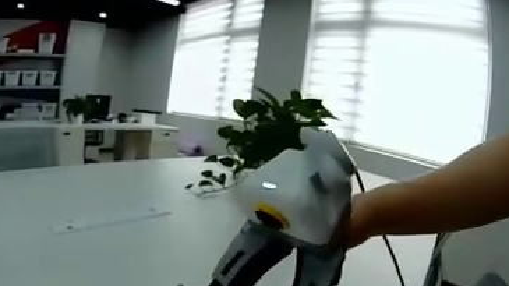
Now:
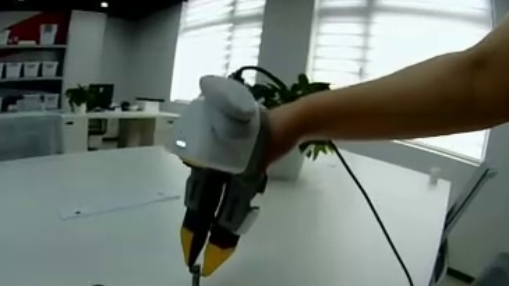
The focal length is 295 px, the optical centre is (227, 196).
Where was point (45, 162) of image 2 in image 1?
[41, 174]
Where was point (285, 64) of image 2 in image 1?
[279, 79]
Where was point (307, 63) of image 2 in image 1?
[303, 77]
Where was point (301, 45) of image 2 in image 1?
[297, 58]
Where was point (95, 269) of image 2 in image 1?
[84, 285]
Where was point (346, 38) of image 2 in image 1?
[342, 51]
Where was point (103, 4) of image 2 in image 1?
[102, 15]
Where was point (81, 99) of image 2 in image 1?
[78, 110]
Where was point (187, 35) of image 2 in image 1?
[184, 47]
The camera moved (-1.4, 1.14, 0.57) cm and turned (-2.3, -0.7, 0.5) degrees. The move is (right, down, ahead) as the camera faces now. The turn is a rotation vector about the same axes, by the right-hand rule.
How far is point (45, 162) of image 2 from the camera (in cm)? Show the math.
Match in image 1: (41, 174)
Lens distortion: too large to triangulate
Estimated depth ≈ 90.3 cm
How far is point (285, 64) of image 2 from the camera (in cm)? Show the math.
Match in image 1: (279, 79)
Lens distortion: too large to triangulate
Estimated depth ≈ 254.7 cm
